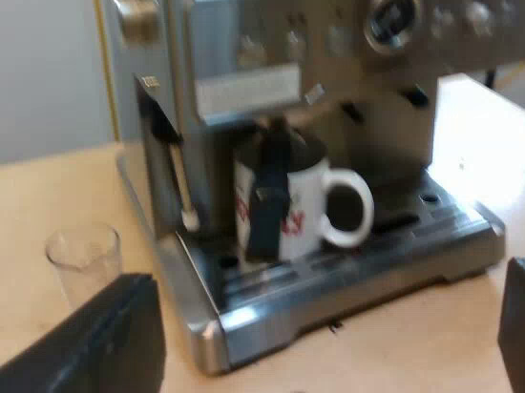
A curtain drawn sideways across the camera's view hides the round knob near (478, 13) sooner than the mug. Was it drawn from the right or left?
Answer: Right.
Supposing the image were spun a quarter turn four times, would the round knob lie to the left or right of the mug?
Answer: Right.
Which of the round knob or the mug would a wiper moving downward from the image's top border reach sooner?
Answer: The round knob.
